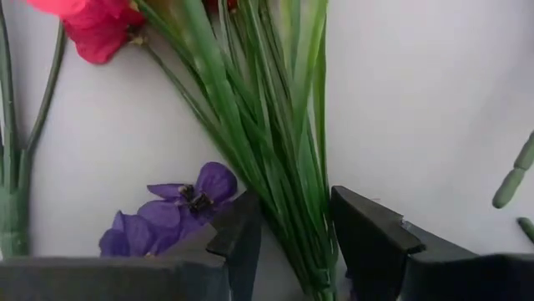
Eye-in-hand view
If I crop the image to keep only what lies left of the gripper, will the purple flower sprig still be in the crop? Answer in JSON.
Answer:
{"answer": "yes"}
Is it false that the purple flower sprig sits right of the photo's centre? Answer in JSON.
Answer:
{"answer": "yes"}
